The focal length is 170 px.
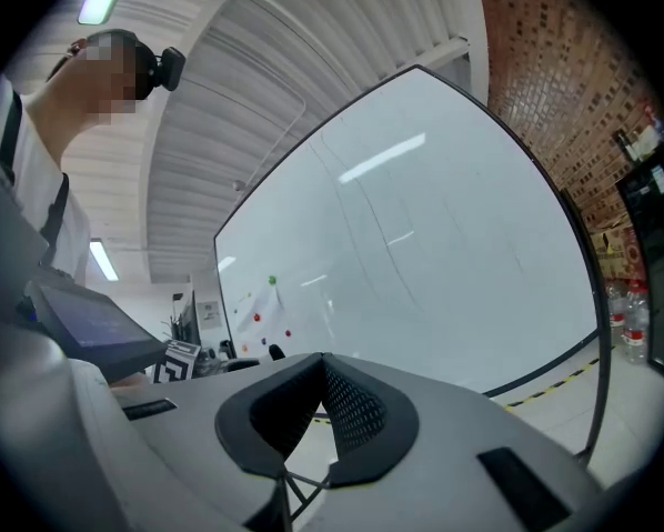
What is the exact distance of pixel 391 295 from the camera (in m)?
0.399

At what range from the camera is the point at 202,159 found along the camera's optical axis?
1.398 meters

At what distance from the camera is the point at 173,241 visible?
2.258 m

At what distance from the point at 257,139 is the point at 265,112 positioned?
1.066ft

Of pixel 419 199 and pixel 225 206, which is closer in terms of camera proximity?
pixel 419 199

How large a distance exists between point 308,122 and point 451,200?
6.565 ft

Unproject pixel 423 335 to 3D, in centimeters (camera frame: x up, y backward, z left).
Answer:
(-16.3, -35.3, -21.5)

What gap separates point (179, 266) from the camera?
2.930 m

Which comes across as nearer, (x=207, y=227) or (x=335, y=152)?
(x=335, y=152)

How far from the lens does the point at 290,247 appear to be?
1.888ft

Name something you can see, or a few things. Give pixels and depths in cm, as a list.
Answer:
- whiteboard (436, 240): 35.4 cm

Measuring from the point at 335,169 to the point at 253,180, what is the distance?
6.786 ft

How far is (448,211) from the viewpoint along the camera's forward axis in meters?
0.342

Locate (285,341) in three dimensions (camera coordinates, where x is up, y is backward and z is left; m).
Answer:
(-0.268, -0.554, 0.161)

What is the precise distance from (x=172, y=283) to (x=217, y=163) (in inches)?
121.95

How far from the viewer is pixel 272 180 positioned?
2.169ft

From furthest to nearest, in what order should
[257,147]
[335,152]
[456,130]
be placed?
[257,147], [335,152], [456,130]

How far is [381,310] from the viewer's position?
0.409 meters
